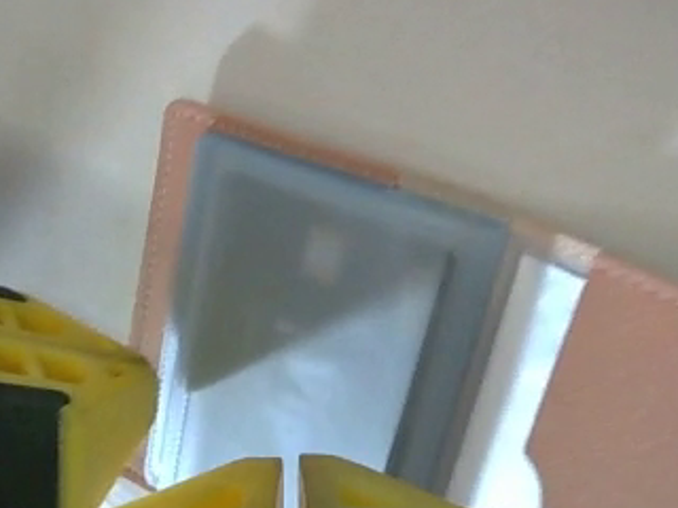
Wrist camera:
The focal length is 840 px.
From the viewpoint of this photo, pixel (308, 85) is 178 mm away.
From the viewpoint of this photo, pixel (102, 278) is 221 mm away.
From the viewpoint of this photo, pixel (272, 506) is 79 mm away.
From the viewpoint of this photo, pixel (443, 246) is 158 mm away.
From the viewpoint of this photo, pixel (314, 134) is 180 mm away.
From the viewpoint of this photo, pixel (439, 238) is 158 mm away.
